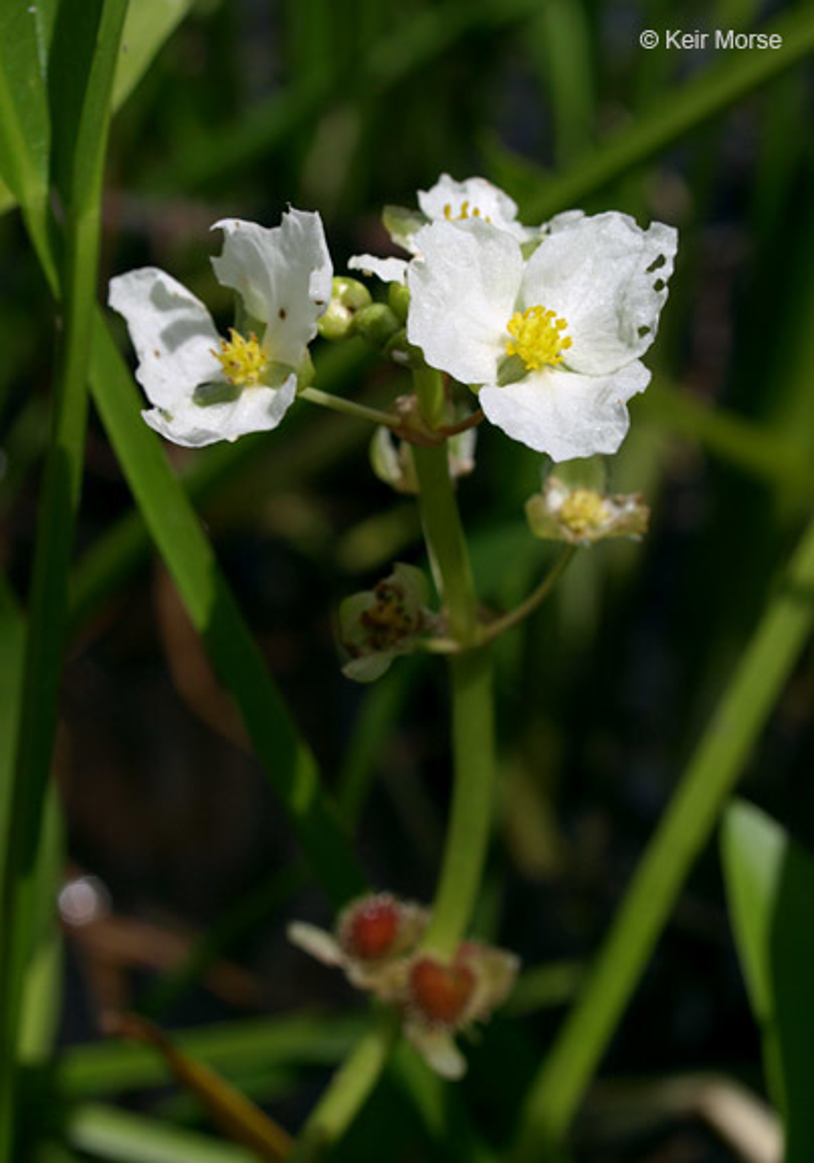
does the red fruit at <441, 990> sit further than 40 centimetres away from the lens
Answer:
No.
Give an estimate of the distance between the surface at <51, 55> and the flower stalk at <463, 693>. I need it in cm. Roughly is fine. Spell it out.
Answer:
Six centimetres.
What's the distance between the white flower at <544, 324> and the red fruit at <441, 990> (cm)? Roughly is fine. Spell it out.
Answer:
Six centimetres.
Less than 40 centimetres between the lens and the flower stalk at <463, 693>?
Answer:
Yes.
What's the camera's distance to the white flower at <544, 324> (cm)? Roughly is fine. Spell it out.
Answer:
Fifteen centimetres.
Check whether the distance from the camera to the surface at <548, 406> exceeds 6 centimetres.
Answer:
Yes.
